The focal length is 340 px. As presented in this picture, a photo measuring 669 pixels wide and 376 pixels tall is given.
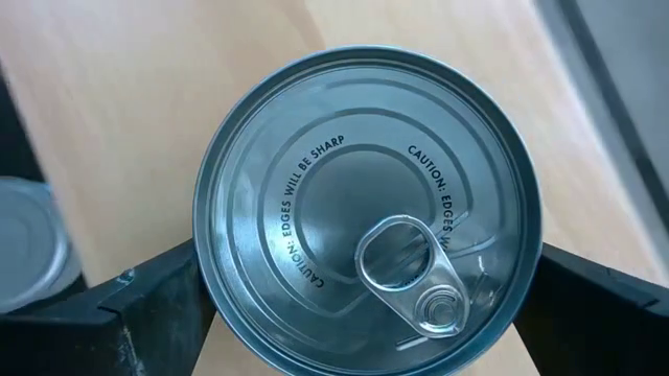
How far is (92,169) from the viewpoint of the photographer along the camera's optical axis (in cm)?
12.2

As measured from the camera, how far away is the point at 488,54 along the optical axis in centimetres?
14.2

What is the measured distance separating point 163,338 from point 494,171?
85 millimetres

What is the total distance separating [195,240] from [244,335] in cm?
2.5

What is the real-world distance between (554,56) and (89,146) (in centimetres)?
19.0

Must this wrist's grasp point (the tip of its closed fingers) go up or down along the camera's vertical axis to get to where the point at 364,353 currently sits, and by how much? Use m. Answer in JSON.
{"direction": "down", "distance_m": 0.023}

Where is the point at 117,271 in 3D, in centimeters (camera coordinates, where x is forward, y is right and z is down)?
(12.0, -7.7, 2.9)

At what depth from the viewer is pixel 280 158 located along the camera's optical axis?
3.45 inches

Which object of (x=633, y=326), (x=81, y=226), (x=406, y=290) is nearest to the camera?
(x=633, y=326)

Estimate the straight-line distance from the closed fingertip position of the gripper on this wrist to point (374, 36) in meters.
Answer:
0.09

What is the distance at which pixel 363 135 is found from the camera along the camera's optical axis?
88 millimetres

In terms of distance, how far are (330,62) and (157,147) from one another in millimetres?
77

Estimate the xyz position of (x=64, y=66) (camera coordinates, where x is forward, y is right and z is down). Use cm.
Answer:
(12.4, -10.0, -4.5)

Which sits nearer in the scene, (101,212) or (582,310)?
(582,310)

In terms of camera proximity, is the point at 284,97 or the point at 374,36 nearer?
the point at 284,97

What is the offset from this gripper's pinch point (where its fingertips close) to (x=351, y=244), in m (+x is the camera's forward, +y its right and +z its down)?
(-0.022, -0.006, -0.004)

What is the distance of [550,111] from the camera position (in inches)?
5.63

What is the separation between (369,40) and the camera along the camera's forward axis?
137 millimetres

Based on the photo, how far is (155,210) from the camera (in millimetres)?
123

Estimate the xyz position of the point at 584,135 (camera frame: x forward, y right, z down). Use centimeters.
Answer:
(14.4, 10.6, -2.3)

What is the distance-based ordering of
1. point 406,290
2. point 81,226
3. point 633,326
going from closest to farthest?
point 633,326 → point 406,290 → point 81,226

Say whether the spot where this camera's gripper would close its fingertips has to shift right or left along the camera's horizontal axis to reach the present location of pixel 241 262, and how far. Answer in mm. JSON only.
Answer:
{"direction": "left", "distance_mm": 34}

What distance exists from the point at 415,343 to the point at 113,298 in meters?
0.07

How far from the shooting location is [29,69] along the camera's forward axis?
0.403 feet

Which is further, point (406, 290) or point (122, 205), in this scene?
point (122, 205)

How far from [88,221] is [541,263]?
5.62 inches

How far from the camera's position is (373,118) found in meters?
0.09
